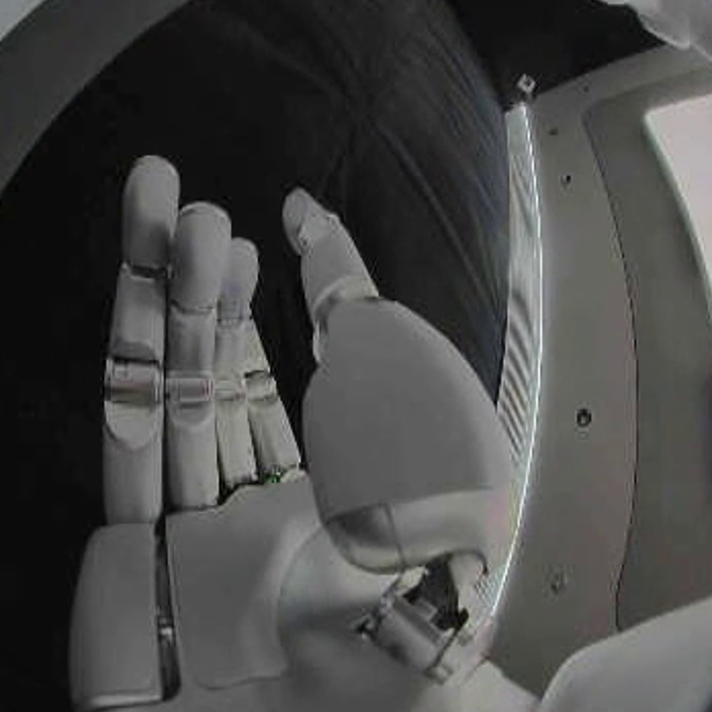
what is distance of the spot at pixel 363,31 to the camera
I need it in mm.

It's roughly 770 millimeters from the lens.

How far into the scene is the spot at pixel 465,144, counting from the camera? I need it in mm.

It's roughly 1215 millimeters from the lens.

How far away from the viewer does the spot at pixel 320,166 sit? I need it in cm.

I'd estimate 63.7 centimeters.

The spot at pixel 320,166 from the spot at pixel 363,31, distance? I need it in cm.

That's roughly 63.4 centimeters.

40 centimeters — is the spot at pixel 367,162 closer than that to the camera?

Nope

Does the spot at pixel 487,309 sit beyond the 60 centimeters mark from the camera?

Yep

